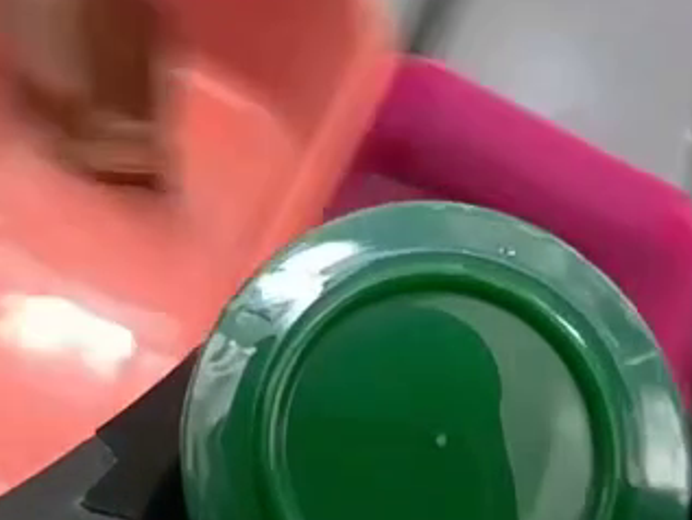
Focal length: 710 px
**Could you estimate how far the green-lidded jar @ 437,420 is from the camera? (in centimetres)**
Depth: 6.6 centimetres.

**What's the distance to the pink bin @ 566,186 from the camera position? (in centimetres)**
The camera is 24.6 centimetres from the pink bin @ 566,186.

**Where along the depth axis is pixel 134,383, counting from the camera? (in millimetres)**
Pixel 134,383 sits about 246 millimetres away.

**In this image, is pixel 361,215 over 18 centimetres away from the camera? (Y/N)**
N

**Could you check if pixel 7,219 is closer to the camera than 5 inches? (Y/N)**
N

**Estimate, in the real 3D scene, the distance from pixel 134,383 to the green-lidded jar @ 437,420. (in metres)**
About 0.201 metres apart.

